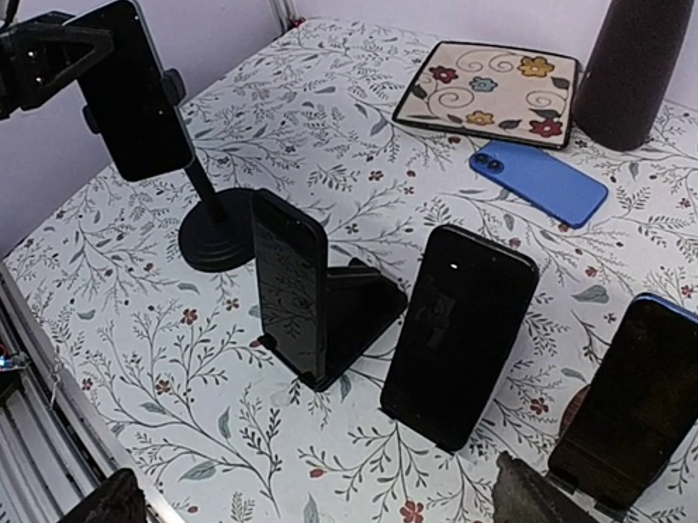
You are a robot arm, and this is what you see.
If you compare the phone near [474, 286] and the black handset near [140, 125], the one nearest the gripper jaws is the phone.
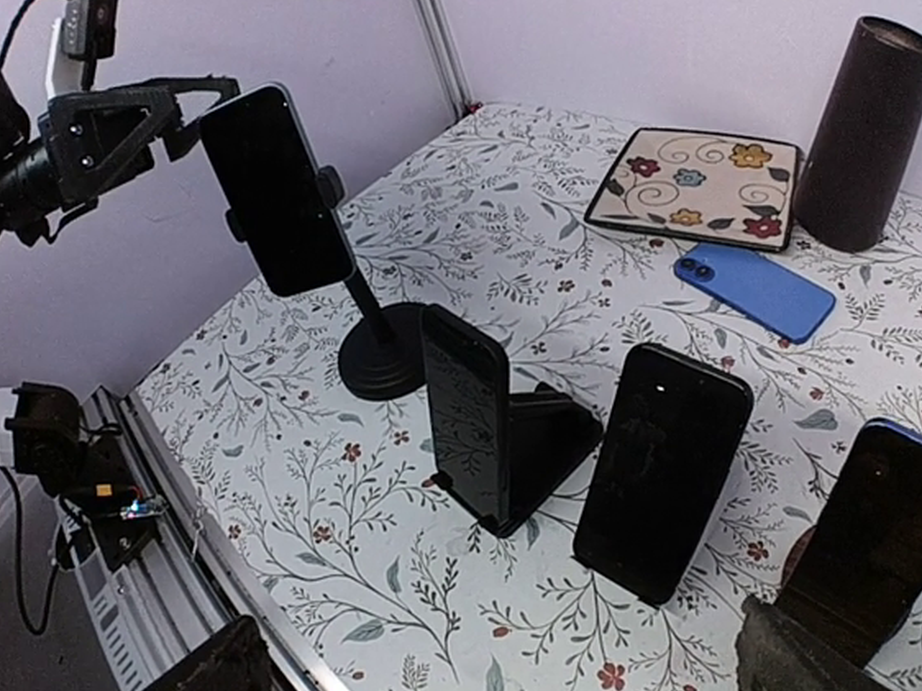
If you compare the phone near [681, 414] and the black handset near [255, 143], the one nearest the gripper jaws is the phone.
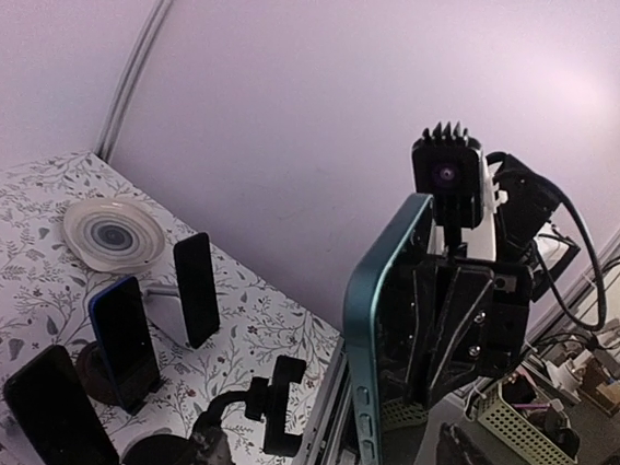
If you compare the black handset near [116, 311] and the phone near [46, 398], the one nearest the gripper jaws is the phone.
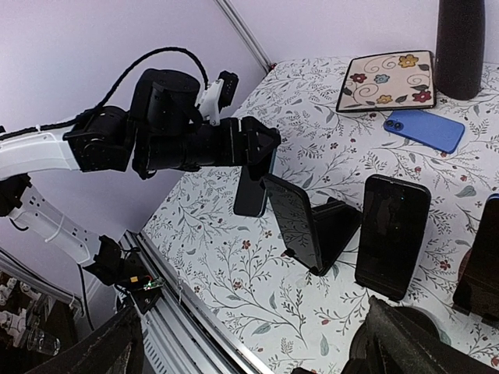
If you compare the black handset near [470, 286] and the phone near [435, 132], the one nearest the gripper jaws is the black handset.
